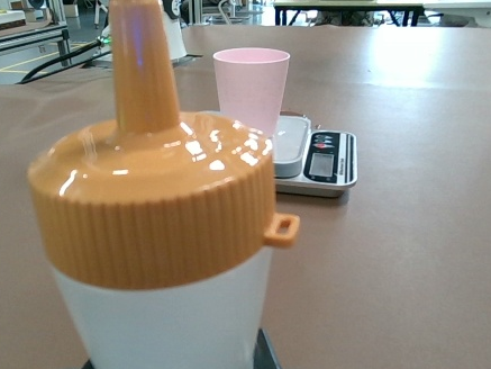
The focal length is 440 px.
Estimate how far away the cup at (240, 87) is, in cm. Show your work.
Real size ≈ 6.6 cm
Edge pixels: (217, 83), (282, 94)
Size in pixels = √((282 − 217)² + (94 − 83)²) = 66 px
Depth = focal length × real size / size in pixels = 440 × 6.6 / 66 = 44.0 cm
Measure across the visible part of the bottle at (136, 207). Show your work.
Real size ≈ 5.5 cm
Edge pixels: (41, 236), (272, 167)
Size in pixels = √((272 − 41)² + (236 − 167)²) = 241 px
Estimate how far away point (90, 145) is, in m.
0.099
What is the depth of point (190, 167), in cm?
9.3
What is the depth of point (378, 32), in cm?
138.6
